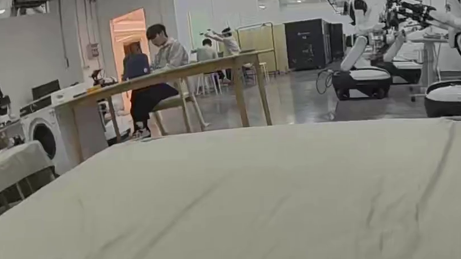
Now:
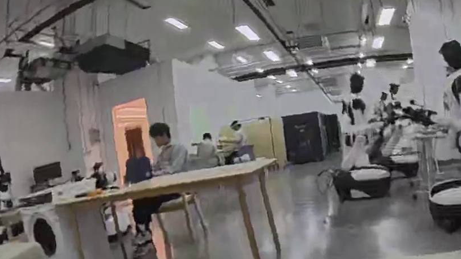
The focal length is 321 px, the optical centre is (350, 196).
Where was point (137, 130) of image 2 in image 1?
[135, 44]
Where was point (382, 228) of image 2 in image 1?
[377, 123]
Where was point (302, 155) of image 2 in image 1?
[304, 62]
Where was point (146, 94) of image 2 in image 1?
[144, 4]
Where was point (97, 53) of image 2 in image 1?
out of view
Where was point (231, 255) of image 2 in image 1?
hidden
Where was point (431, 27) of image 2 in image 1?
out of view
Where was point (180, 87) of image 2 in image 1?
out of view
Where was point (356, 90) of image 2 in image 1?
out of view
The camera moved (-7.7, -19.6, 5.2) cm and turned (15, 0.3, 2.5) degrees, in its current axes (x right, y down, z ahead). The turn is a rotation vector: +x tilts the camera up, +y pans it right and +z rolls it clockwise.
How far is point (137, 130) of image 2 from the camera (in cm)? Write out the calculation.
Match in image 1: (135, 44)
Lens distortion: too large to triangulate
Estimated depth ≈ 651.1 cm
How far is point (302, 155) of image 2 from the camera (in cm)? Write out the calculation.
Match in image 1: (304, 62)
Lens distortion: too large to triangulate
Estimated depth ≈ 791.3 cm
